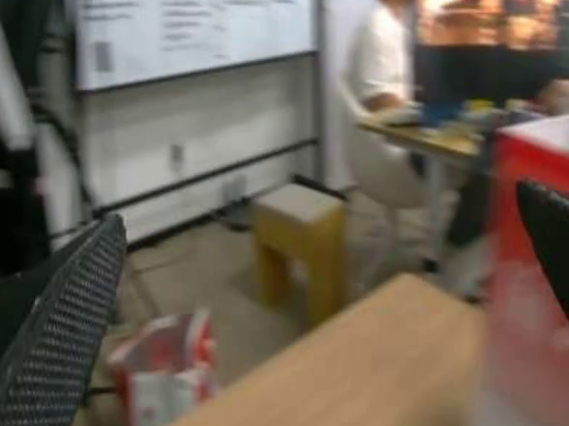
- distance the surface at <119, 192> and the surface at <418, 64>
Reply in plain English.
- My estimate is 5.7 feet.
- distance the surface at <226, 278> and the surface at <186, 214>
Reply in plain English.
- My estimate is 1.8 feet.
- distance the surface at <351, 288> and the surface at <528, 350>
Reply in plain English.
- My estimate is 5.9 feet.
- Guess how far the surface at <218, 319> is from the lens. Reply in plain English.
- 6.9 feet.
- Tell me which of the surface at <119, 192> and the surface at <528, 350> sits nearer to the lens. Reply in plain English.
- Closer: the surface at <528, 350>
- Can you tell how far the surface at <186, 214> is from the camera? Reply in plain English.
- It's 9.0 feet away.
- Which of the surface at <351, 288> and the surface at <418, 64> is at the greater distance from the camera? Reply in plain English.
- My answer is the surface at <351, 288>.
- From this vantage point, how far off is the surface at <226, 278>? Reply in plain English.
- Around 7.7 feet.
